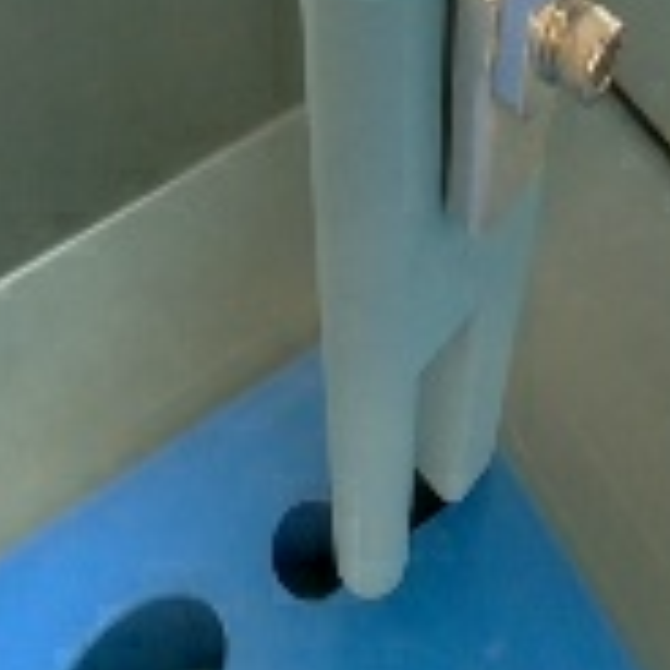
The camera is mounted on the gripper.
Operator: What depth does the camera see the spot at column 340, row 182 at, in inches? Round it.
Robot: 5 in
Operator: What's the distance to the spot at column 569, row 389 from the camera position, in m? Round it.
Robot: 0.31 m
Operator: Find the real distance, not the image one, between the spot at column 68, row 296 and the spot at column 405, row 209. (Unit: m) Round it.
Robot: 0.23 m
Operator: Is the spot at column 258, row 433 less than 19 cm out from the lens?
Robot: No
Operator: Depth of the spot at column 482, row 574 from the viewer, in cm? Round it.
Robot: 23 cm
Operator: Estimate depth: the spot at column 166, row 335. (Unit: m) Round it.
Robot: 0.33 m
